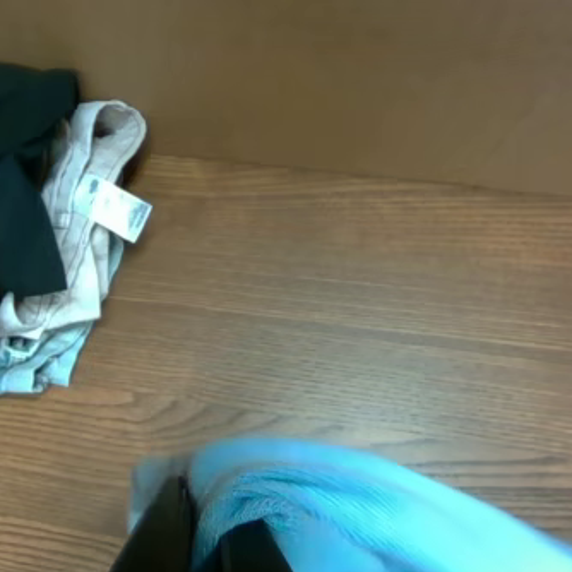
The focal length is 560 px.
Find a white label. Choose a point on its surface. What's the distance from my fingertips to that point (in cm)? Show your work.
Where the fingertips would meet: at (201, 506), depth ≈ 9.5 cm
White label: at (120, 211), depth ≈ 48.6 cm
Ahead = object depth − fingertip depth = 48.6 − 9.5 = 39.1 cm
Right of the fingertips ≈ -7.4 cm
Down from the fingertips ≈ -11.9 cm
Total distance = √(ahead² + right² + down²) = √(39.1² + (-7.4)² + (-11.9)²) = 41.5 cm
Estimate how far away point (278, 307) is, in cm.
52.7
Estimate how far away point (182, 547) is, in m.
0.07
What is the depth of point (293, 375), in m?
0.50
